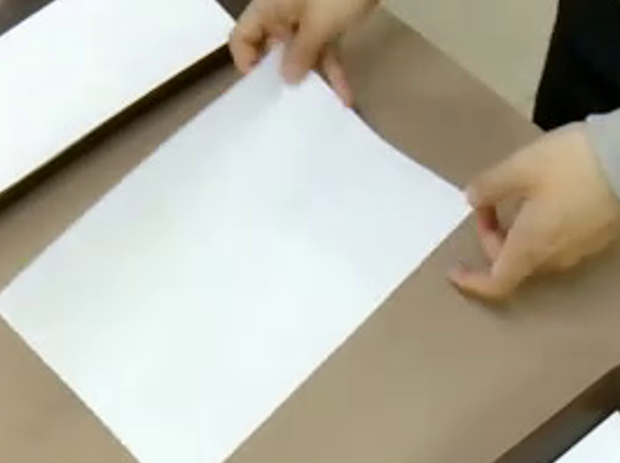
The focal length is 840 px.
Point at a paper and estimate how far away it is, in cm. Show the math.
Pixel: (202, 291)
Edge pixels: (84, 403), (371, 131)
Size in the image = √((371 − 84)² + (403 − 131)²) = 395 px
Actual size ≈ 29.7 cm
Distance from the camera = focal length × actual size ÷ size in the image = 840 × 29.7 ÷ 395 = 63.2 cm
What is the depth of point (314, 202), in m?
0.62
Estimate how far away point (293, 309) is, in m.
0.58
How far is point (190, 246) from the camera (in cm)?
62.7
